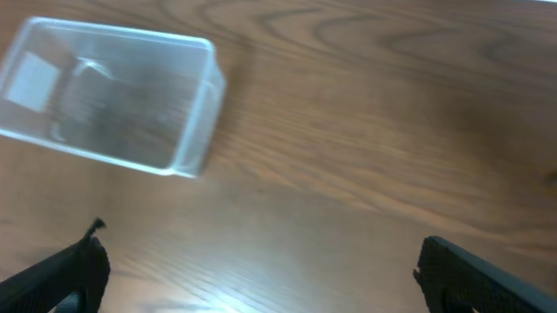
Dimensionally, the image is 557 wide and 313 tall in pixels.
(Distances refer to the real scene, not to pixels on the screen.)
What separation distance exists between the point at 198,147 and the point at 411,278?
0.322m

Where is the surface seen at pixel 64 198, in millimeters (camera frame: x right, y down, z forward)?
(-339, 66, 496)

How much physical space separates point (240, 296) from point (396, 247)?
8.29 inches

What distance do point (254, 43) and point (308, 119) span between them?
0.157 metres

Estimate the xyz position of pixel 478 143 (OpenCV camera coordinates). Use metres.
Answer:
(0.259, -0.017, 0.436)

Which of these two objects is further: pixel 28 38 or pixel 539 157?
pixel 28 38

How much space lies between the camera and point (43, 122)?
51.1cm

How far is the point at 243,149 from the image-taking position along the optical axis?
476 mm

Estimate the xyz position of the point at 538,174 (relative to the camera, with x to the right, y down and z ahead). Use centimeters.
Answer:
(32.0, 2.1, 41.9)

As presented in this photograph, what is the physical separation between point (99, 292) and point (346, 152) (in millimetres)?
394

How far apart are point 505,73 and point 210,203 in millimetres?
443

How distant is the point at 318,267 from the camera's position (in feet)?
1.399

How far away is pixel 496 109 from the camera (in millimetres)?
443

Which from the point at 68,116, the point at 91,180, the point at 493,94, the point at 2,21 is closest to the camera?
the point at 493,94

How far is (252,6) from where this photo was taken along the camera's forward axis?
1.738 feet

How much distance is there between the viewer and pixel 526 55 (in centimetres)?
45.4

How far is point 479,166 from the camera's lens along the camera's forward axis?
0.430 metres

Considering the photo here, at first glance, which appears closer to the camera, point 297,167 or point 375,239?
point 375,239

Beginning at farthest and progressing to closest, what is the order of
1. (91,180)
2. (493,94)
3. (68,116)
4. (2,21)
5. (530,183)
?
1. (2,21)
2. (68,116)
3. (91,180)
4. (493,94)
5. (530,183)

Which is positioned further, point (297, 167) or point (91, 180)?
point (91, 180)

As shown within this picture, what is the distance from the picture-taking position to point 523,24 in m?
0.464

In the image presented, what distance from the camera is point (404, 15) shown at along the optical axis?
0.490 metres

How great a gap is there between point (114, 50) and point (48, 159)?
21.1cm
